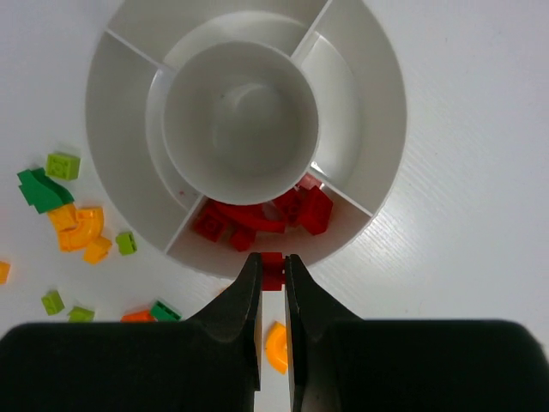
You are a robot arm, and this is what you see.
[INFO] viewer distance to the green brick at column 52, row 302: 26.1 centimetres
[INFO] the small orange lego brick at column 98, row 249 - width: 1.5 centimetres
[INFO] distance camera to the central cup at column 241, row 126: 22.2 centimetres
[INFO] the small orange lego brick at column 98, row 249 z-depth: 24.7 centimetres
